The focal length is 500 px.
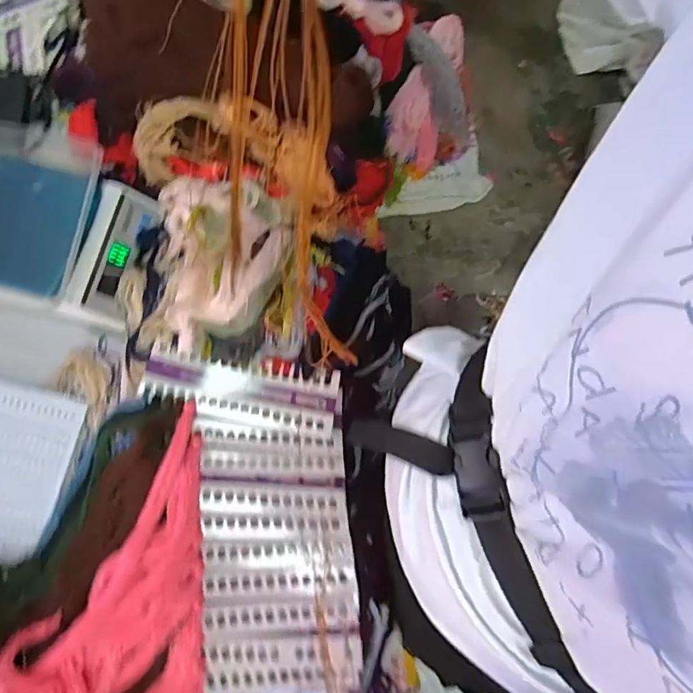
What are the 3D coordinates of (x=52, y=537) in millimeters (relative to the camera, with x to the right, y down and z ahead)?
(-353, 228, 573)

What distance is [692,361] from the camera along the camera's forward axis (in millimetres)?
204

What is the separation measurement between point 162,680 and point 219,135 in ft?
2.161

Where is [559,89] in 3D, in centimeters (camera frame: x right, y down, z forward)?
(69.7, -86.2, 175.1)

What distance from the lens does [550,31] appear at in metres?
1.841

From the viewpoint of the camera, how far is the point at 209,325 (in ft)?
2.070

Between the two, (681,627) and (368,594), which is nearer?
(681,627)

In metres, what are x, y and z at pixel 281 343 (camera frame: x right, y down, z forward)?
(-0.087, -0.005, 0.650)

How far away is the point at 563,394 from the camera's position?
274mm

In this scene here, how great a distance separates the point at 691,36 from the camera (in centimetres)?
22.1

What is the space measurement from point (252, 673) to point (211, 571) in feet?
0.388

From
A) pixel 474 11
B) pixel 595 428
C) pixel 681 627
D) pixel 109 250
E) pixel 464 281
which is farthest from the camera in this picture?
pixel 474 11

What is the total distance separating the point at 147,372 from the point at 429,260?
40.97 inches

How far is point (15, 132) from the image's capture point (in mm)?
579

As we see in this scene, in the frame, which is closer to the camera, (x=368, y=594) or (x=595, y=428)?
(x=595, y=428)

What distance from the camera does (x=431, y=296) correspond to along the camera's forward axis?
1481 mm

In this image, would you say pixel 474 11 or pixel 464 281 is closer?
pixel 464 281

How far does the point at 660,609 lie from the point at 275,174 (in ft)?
2.126

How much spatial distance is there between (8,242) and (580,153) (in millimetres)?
1710

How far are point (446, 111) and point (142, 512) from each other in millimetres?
1371

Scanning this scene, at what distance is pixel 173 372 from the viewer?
0.615 m

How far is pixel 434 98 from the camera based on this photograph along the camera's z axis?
1.456 m

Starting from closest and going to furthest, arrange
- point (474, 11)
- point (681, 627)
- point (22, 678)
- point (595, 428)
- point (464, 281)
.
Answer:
point (681, 627), point (595, 428), point (22, 678), point (464, 281), point (474, 11)
